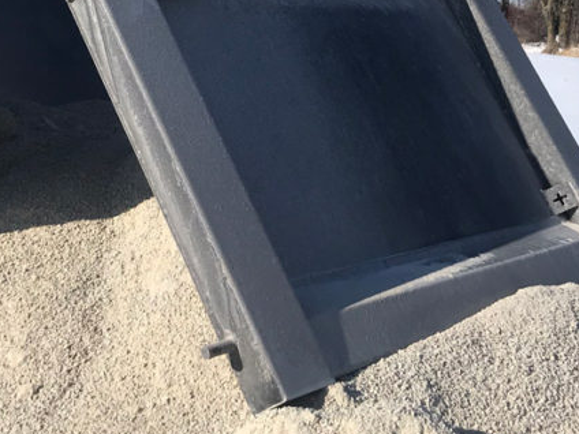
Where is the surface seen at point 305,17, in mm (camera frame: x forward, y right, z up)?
(3350, 48, 626)

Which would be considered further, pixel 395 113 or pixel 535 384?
pixel 395 113

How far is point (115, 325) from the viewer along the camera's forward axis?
9.90ft

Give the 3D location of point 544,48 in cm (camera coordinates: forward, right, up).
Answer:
(3013, 703, 469)

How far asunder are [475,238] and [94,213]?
1.24m

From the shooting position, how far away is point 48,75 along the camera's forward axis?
17.3 ft

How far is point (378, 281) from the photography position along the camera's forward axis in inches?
117

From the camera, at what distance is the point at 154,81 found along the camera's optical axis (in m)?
2.62

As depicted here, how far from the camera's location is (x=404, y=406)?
8.18 feet

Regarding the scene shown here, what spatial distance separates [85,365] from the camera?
290 cm

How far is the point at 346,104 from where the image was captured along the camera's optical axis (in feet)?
10.9

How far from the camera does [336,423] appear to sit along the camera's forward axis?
2.36 m

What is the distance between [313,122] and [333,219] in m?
0.30

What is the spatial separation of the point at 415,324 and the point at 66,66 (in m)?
2.98

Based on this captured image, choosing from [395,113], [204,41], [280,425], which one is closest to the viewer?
[280,425]

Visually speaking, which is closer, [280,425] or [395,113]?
[280,425]

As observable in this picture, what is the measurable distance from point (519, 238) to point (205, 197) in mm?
1483

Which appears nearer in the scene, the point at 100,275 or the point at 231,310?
the point at 231,310

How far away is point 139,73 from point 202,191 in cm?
33

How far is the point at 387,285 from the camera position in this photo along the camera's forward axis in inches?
116

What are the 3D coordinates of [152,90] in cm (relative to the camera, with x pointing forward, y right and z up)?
(260, -34, 31)

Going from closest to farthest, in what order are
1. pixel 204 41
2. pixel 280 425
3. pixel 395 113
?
pixel 280 425, pixel 204 41, pixel 395 113

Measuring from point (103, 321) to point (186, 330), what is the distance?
279 millimetres
